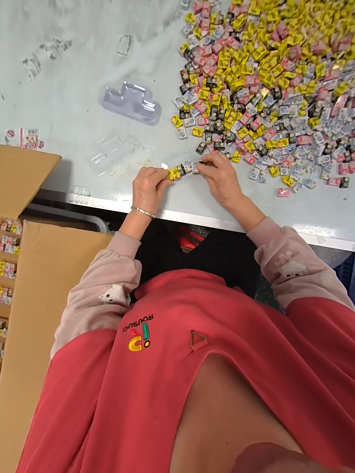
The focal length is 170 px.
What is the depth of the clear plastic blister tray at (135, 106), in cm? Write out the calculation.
Endpoints: (105, 90), (161, 112)
Actual span ≈ 14.3 cm
Span in the image = √((161 − 105)² + (112 − 90)²) = 60 px
Distance from the camera = focal length × actual span / span in the image = 170 × 14.3 / 60 = 40.5 cm
